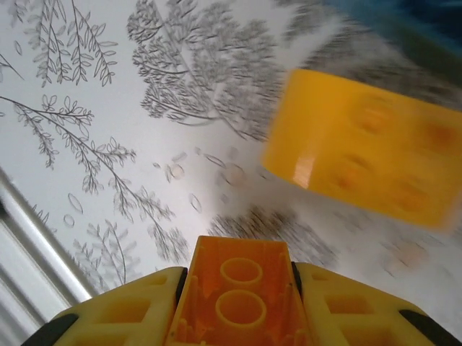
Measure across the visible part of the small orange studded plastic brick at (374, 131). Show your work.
Real size ≈ 3.1 cm
Opposite edges: (352, 203), (388, 91)
Apparent size = √((388 - 352)² + (203 - 91)²) = 118 px
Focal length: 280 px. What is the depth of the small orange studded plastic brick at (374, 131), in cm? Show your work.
Depth = focal length · real size / apparent size = 280 · 3.1 / 118 = 7.4 cm
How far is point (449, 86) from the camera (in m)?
0.10
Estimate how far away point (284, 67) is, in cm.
10.9
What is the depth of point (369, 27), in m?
0.10
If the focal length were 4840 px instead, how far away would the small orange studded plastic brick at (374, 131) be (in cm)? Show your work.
Depth = focal length · real size / apparent size = 4840 · 3.1 / 118 = 127.2 cm
